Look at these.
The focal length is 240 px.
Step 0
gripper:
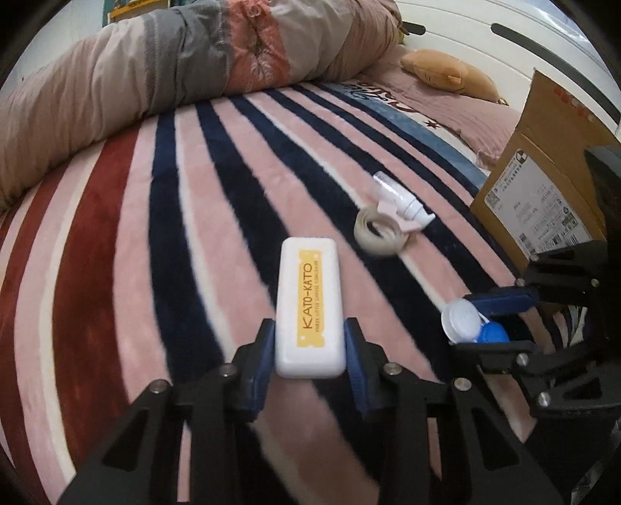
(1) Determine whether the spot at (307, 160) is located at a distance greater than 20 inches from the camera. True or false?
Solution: false
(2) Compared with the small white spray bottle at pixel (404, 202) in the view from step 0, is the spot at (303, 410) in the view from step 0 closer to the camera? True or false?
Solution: true
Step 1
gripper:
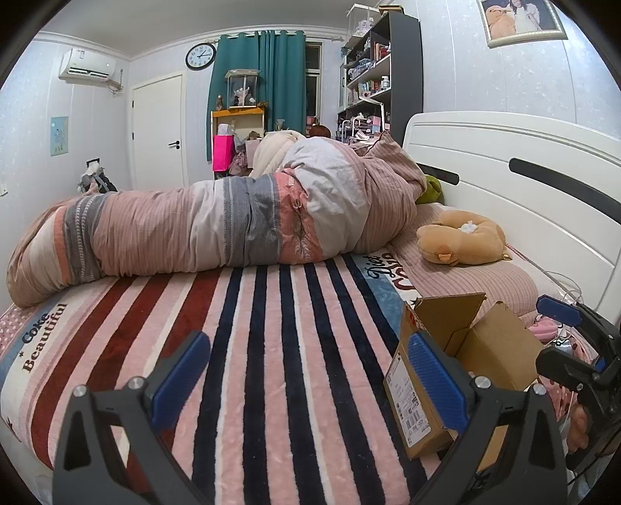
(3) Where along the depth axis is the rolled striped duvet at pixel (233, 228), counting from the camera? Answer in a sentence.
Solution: From where the picture was taken, the rolled striped duvet at pixel (233, 228) is about 23.5 inches away.
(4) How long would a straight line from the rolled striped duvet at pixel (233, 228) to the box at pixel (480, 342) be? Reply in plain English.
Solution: Straight-line distance, the rolled striped duvet at pixel (233, 228) to the box at pixel (480, 342): 23.6 inches.
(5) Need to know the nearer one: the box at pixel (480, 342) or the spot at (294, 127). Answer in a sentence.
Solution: From the camera's viewpoint, the closer of the box at pixel (480, 342) and the spot at (294, 127) is the box at pixel (480, 342).
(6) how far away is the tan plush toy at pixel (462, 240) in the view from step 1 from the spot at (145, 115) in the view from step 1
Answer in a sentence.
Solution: The distance separating the spot at (145, 115) in the view from step 1 and the tan plush toy at pixel (462, 240) in the view from step 1 is roughly 144.4 inches.
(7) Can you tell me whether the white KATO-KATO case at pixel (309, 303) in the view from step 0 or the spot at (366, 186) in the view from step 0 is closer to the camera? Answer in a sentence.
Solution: Of the white KATO-KATO case at pixel (309, 303) in the view from step 0 and the spot at (366, 186) in the view from step 0, the camera is closer to the white KATO-KATO case at pixel (309, 303) in the view from step 0.
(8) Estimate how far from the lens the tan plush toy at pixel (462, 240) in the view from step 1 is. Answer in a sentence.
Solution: The tan plush toy at pixel (462, 240) in the view from step 1 is at a depth of 20.9 inches.
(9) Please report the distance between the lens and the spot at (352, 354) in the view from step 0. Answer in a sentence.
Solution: Seen from the camera, the spot at (352, 354) in the view from step 0 lies at a depth of 3.8 inches.
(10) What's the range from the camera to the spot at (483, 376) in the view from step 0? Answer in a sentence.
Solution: The camera depth at the spot at (483, 376) in the view from step 0 is 4.6 inches.
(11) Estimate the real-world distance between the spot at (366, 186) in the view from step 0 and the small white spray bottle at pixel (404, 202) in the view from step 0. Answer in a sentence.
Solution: A string stretched from the spot at (366, 186) in the view from step 0 to the small white spray bottle at pixel (404, 202) in the view from step 0 would measure 1.8 inches.
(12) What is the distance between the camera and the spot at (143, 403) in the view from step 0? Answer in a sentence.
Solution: The depth of the spot at (143, 403) in the view from step 0 is 2.1 inches.
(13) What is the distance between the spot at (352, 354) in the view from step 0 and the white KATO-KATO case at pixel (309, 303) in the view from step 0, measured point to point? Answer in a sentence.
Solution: Taking depth into account, the spot at (352, 354) in the view from step 0 and the white KATO-KATO case at pixel (309, 303) in the view from step 0 are 1.4 inches apart.
